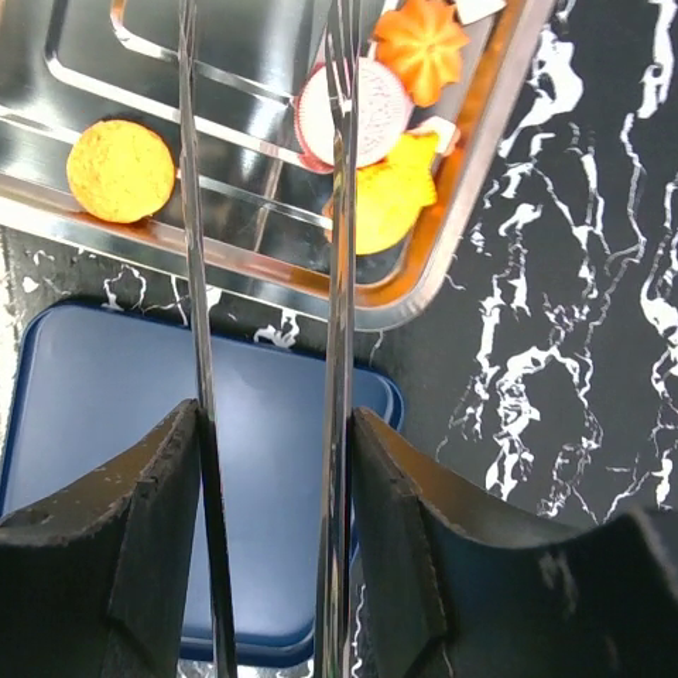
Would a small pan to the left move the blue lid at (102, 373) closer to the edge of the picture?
no
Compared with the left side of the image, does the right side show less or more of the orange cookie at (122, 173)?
less
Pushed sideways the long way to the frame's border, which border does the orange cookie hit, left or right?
right
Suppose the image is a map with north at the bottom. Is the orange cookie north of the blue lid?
no
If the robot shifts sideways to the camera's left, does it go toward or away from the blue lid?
toward
